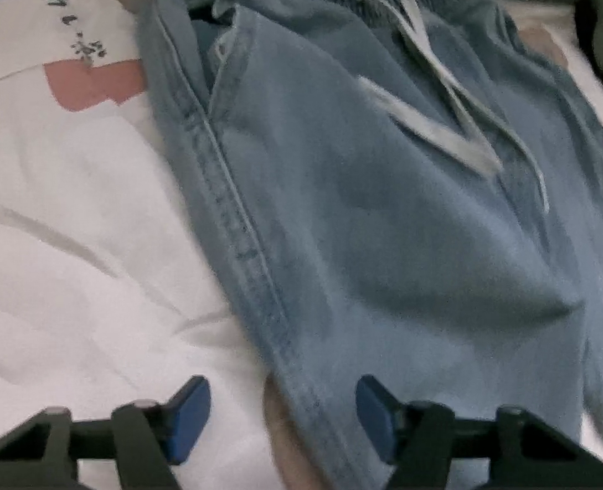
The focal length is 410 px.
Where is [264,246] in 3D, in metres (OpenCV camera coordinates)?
(-0.016, 0.001, 0.179)

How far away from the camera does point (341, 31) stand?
0.784ft

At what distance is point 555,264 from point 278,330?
0.23m

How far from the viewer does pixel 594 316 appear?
287 millimetres

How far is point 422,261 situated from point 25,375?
18.6 cm

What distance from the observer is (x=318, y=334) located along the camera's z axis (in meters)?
0.18

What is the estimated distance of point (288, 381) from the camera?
0.543 feet

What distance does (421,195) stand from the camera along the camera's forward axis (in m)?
0.19

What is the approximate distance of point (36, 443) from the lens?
0.228ft

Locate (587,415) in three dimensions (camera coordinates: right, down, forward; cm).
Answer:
(24.4, 13.5, 25.8)

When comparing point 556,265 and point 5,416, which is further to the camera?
point 556,265

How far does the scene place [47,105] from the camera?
0.545ft

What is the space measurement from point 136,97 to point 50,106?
0.05 metres

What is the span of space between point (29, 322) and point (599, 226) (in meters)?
0.46

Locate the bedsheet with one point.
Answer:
(9, 231)

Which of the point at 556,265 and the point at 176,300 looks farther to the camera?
the point at 556,265

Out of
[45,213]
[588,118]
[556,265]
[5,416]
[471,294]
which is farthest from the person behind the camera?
[588,118]

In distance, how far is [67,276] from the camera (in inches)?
5.85
